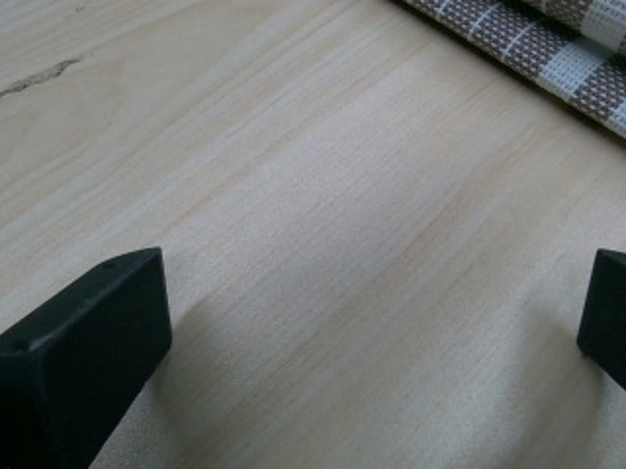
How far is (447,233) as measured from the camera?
109 millimetres

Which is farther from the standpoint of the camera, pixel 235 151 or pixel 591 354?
pixel 235 151

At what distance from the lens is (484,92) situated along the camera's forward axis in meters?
0.130

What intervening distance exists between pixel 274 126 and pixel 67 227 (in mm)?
63

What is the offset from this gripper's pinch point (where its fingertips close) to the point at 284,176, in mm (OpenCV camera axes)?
(-24, -24, 6)

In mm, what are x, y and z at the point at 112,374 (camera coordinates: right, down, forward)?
(-32, 23, 70)

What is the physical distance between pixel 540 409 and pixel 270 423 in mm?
59

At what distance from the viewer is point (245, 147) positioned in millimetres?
124

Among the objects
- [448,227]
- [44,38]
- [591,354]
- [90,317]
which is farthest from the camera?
[44,38]

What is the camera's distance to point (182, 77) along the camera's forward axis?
137 millimetres

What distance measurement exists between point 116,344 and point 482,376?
0.075m

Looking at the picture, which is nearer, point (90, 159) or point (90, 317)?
point (90, 317)

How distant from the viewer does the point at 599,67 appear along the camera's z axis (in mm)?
117

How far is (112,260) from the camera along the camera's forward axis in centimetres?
8.2

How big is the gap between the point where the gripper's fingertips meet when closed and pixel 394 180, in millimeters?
24

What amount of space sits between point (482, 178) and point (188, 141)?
85 millimetres

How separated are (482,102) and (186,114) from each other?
90 millimetres

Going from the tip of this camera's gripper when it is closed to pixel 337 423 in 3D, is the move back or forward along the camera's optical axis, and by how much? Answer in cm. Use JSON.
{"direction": "back", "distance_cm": 2.2}

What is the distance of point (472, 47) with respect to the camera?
0.138 m

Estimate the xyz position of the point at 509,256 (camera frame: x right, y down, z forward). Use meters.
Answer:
(0.050, 0.006, 0.106)

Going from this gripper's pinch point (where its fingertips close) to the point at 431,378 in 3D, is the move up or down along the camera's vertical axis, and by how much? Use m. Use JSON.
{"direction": "down", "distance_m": 0.025}

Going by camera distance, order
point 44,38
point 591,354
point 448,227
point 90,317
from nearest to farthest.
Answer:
point 90,317, point 591,354, point 448,227, point 44,38

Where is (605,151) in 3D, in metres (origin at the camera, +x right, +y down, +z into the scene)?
(0.085, -0.024, 0.118)

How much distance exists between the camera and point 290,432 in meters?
0.091

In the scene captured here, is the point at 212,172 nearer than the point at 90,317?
No

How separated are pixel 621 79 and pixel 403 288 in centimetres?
8.7

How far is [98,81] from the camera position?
13.8 centimetres
